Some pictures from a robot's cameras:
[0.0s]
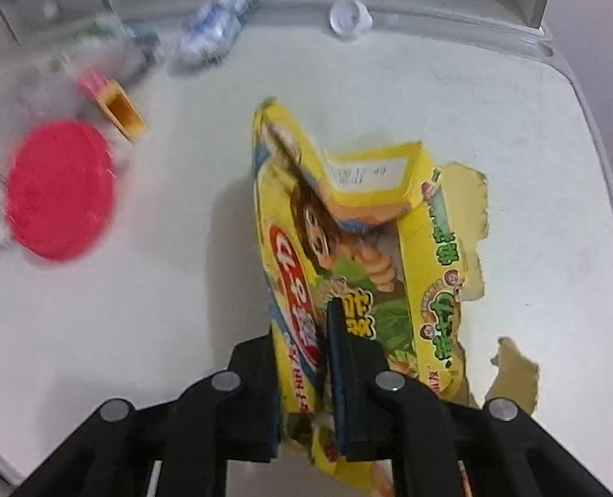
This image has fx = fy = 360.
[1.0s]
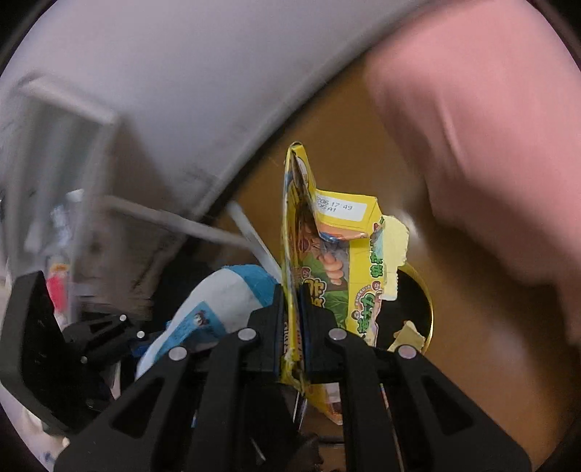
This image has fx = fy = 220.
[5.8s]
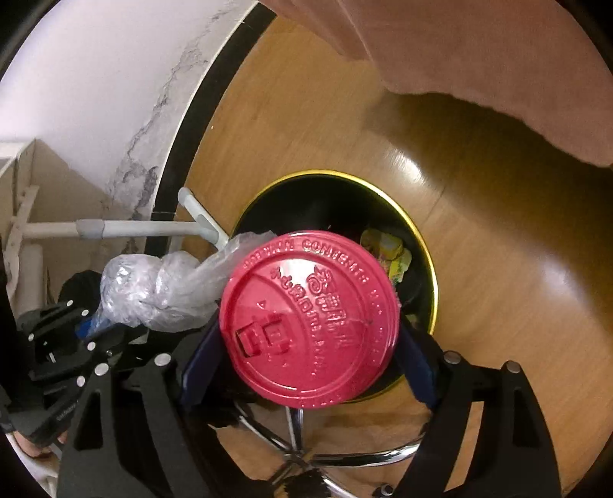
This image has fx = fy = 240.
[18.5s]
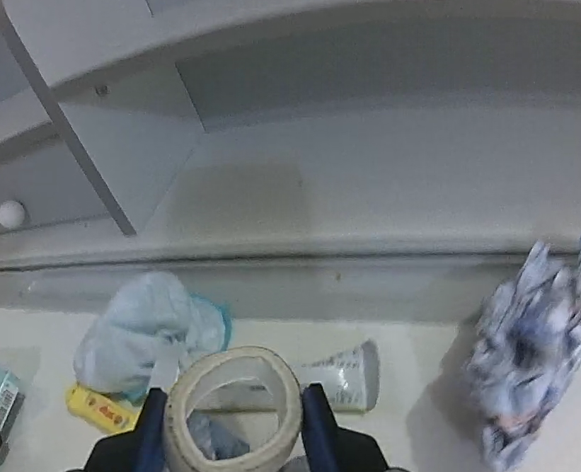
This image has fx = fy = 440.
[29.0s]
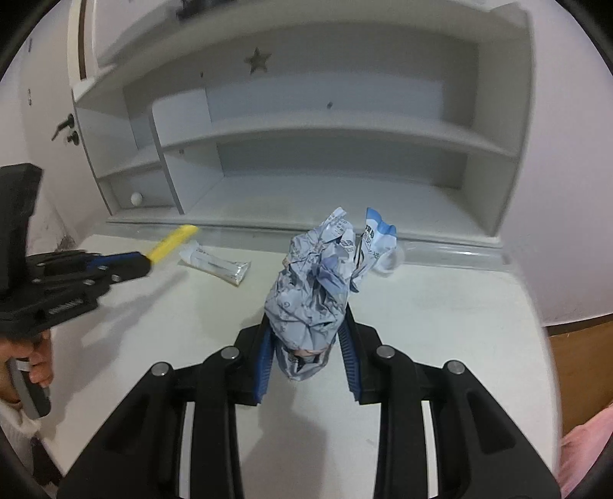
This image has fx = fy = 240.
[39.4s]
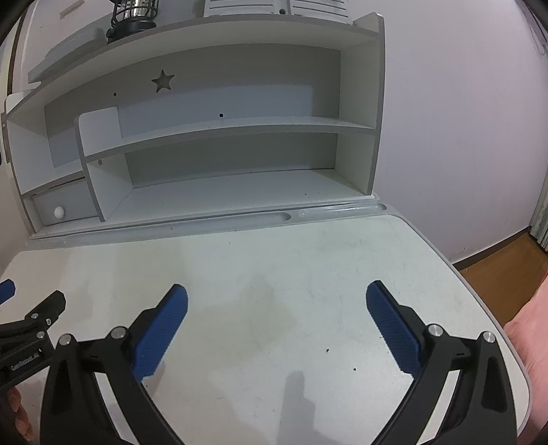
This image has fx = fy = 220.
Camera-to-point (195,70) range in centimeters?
34.8 cm
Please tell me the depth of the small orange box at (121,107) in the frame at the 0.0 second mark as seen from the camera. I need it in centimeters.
18.5 cm
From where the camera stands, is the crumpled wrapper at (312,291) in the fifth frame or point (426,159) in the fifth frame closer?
the crumpled wrapper at (312,291) in the fifth frame
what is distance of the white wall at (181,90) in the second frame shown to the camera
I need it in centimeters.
53.0 cm
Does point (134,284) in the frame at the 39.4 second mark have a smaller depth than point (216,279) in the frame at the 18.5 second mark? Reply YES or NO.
YES
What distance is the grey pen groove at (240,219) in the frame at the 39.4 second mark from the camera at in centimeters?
27.0 cm
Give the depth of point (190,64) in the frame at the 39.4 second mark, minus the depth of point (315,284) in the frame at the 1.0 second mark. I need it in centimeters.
21.4 cm
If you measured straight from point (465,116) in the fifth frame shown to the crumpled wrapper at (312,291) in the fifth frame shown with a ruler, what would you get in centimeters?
39.5 cm
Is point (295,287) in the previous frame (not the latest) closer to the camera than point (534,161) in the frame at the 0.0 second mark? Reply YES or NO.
YES
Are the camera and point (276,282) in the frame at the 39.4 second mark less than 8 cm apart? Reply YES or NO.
NO
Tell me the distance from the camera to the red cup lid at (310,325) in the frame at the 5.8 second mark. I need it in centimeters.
8.9 cm
